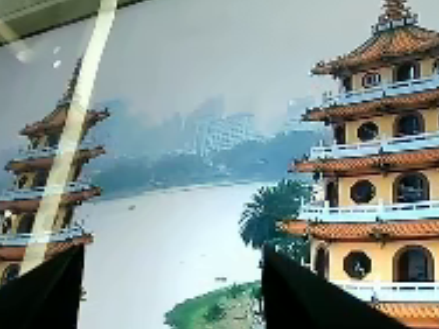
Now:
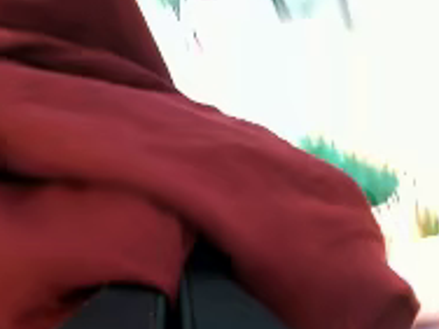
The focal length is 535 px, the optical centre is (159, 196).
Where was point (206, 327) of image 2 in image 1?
on the gripper
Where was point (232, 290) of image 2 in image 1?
on the gripper
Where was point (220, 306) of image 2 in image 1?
on the gripper
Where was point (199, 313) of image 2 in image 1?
on the gripper
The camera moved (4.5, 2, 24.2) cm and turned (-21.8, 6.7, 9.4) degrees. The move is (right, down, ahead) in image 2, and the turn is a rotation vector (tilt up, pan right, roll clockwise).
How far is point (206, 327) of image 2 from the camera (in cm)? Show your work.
Match in image 1: it moves with the camera, so can't triangulate
Depth ≈ 11.2 cm
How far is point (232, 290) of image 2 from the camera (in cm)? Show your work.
Match in image 1: it moves with the camera, so can't triangulate
Depth ≈ 13.0 cm
